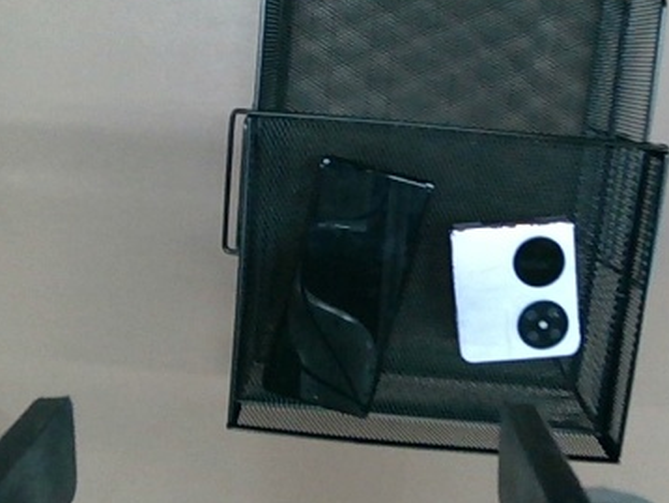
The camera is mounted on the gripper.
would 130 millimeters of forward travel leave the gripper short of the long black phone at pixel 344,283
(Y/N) Y
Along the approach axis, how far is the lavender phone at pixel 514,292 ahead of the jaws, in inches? 10.8 inches in the pointing direction.
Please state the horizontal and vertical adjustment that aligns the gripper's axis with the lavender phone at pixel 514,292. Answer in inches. The alignment correction needed for the lavender phone at pixel 514,292 in the gripper frame is 4.7 inches to the right and 2.2 inches down.
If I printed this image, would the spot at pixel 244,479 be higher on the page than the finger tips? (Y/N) N.
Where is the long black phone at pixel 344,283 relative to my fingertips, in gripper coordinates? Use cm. Shift 1.6 centimeters to the right, 5.3 centimeters down and 28.0 centimeters forward.
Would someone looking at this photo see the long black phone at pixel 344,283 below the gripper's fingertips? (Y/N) N.
